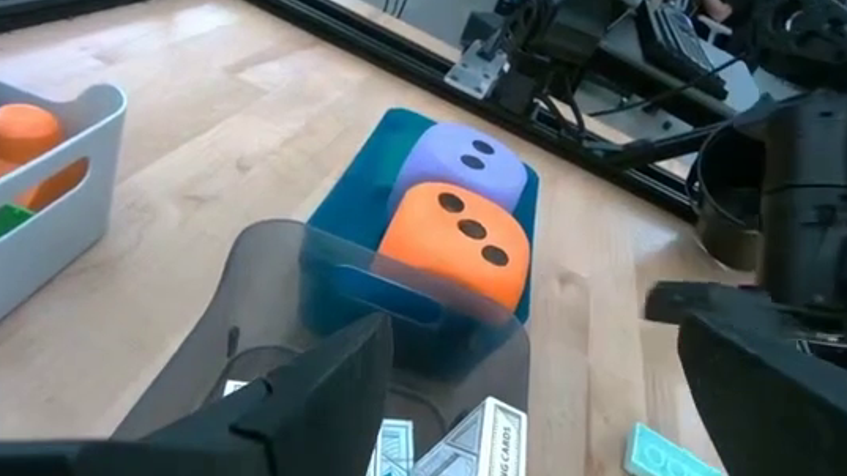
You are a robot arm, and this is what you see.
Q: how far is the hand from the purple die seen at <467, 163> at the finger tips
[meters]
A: 0.240 m
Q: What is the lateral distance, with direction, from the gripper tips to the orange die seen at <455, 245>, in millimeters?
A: Left 27 mm
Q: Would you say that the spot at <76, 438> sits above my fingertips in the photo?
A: No
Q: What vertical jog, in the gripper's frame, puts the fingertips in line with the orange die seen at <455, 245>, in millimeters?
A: Down 40 mm
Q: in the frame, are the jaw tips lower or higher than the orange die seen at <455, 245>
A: Lower
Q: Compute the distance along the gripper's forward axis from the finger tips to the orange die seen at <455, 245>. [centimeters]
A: 15.6 cm
